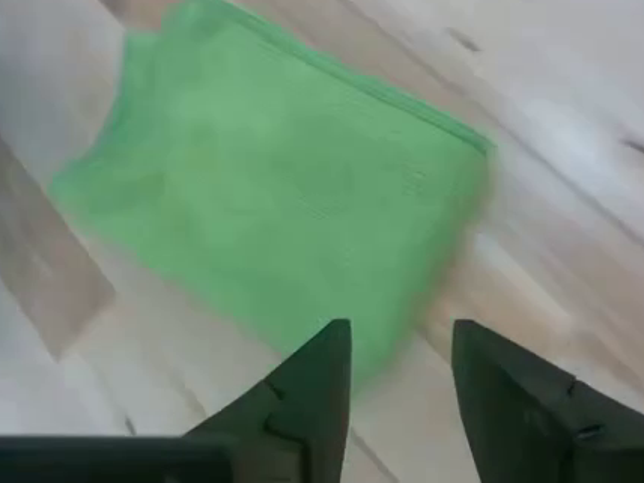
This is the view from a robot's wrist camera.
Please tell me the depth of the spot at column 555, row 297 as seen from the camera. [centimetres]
16.6 centimetres
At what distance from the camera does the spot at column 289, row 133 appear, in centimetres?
20.1 centimetres
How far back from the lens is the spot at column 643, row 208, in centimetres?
16.0 centimetres
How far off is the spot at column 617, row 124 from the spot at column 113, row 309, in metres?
0.221 metres
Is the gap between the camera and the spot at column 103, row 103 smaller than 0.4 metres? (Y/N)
Y
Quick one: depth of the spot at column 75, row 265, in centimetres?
23.9 centimetres
